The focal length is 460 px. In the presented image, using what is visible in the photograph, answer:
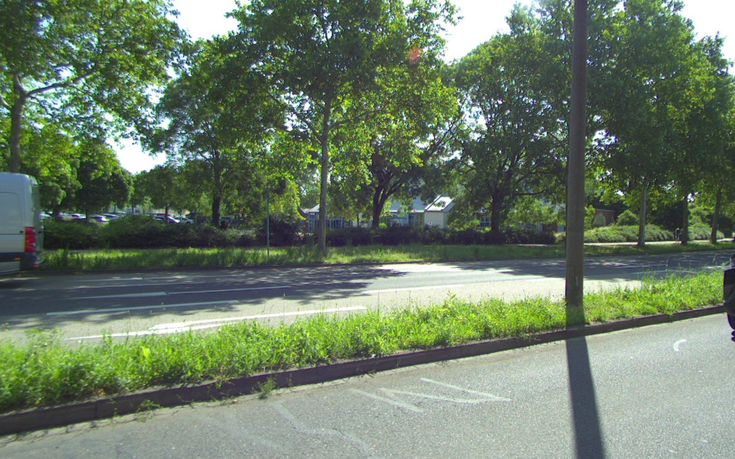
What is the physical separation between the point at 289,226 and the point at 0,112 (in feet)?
50.3

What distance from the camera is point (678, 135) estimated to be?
3750 centimetres

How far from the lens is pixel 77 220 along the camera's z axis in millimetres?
11117

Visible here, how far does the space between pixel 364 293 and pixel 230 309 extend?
3327mm

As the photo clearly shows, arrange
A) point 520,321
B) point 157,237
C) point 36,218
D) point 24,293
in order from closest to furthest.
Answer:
point 520,321
point 24,293
point 36,218
point 157,237

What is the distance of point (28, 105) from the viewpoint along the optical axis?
17235 millimetres

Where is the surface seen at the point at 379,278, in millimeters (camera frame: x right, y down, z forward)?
(357, 1437, 14167)

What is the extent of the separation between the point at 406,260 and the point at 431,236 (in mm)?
14349

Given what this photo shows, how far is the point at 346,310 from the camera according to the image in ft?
27.7

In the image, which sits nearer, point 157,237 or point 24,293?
point 24,293

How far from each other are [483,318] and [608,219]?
72764 millimetres

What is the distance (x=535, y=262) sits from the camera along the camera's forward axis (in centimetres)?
2189

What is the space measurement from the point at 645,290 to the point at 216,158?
2471cm

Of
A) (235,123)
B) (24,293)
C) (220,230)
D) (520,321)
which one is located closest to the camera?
(520,321)

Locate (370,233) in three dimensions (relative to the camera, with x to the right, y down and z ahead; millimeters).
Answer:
(209, 293, 32416)

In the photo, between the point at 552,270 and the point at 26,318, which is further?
the point at 552,270

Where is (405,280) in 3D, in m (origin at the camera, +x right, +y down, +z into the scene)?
(1.12, 1.44, 13.56)

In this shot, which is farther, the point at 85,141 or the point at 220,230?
the point at 220,230

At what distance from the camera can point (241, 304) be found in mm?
8924

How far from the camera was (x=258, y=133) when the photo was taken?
77.2ft

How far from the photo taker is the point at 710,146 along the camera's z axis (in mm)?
35397

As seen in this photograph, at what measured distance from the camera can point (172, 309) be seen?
8442 millimetres

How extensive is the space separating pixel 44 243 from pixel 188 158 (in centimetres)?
2215
